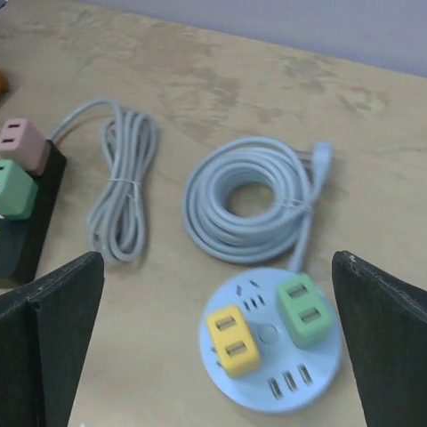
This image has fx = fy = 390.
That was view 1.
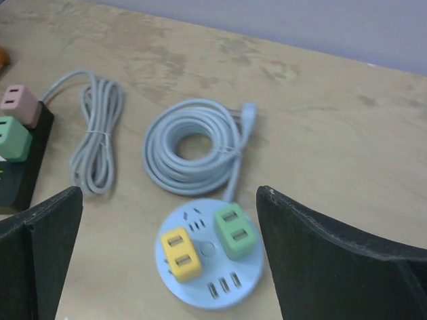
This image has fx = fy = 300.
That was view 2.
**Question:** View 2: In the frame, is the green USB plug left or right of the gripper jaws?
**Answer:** Left

